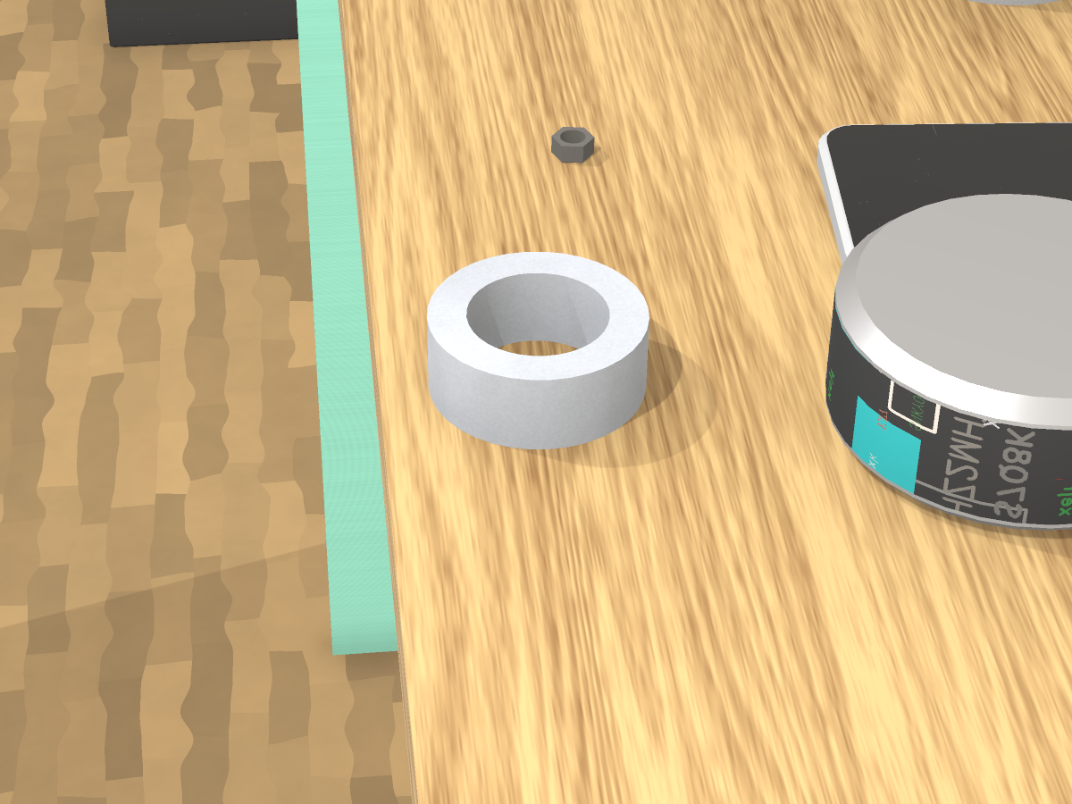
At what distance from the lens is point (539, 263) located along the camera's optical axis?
0.555 metres

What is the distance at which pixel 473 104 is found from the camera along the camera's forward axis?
2.129 feet

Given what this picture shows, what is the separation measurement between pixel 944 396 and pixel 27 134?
2047 mm

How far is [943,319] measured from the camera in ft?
1.678

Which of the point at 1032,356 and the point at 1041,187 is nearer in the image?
the point at 1032,356

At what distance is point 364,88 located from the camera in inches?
25.79

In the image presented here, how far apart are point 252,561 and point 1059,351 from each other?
1.464 m

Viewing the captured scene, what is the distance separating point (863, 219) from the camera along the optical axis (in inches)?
23.27

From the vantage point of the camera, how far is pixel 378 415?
22.35 inches

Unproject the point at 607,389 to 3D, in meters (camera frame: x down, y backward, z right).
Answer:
(-0.003, -0.528, 0.016)

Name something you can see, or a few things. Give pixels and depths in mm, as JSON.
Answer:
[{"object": "nut", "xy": [573, 144], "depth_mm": 623}]

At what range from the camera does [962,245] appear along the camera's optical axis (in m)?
0.534

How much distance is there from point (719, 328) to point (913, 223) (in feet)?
0.179

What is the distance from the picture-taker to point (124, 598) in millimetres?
1885

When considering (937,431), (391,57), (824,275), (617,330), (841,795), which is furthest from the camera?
(391,57)

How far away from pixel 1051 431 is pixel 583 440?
0.103 meters

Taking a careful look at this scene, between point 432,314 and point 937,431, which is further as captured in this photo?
point 432,314

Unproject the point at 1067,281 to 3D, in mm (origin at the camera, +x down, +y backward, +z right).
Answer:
(-26, -523, 115)
